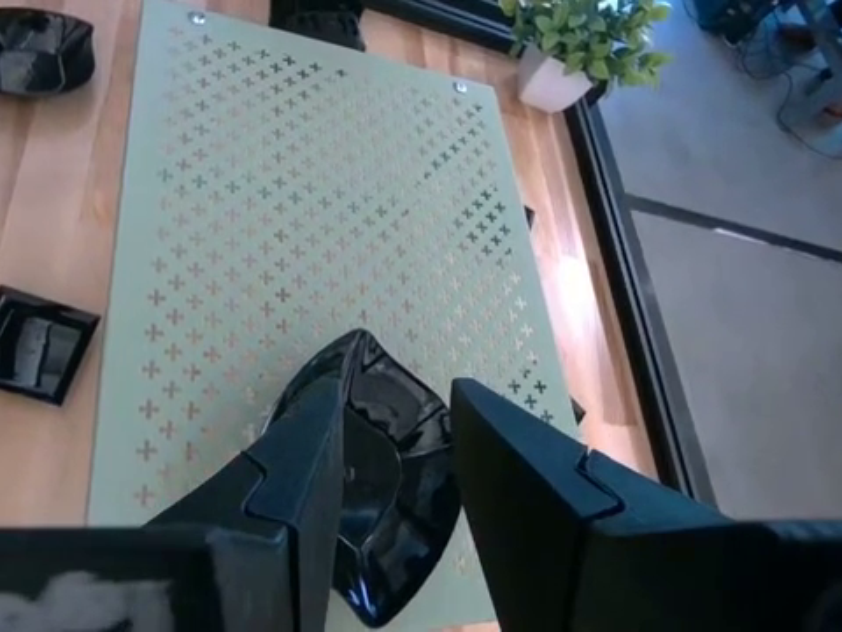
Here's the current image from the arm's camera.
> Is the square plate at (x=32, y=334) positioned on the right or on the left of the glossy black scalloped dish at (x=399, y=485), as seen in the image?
left
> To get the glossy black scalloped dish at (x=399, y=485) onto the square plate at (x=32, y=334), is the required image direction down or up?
up
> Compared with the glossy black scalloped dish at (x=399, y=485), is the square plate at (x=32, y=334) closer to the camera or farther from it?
farther
